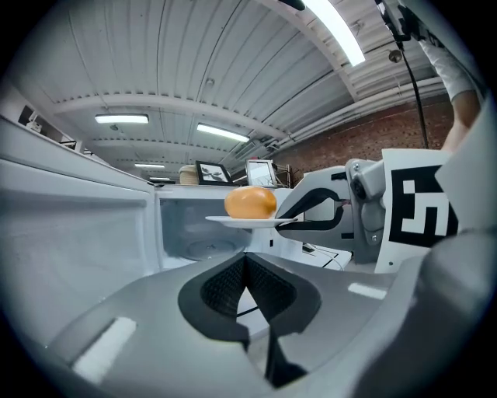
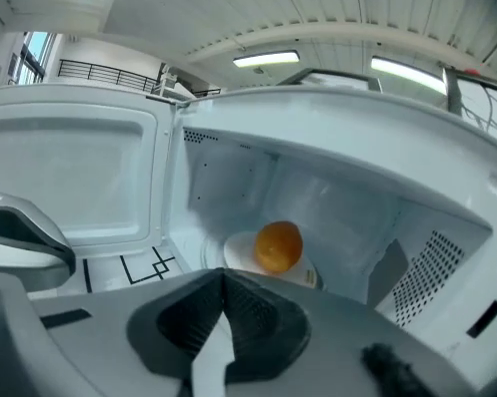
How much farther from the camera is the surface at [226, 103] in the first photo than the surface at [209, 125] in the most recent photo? 177.9 cm
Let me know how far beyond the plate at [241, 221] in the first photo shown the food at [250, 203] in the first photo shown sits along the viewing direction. 2.7 cm
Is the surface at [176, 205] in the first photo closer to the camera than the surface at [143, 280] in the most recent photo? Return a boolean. false
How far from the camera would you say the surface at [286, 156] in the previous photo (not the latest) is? 308.1 cm
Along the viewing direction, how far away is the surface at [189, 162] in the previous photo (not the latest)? 412.4 cm
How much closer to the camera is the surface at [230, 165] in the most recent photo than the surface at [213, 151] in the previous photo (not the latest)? 335.5 cm
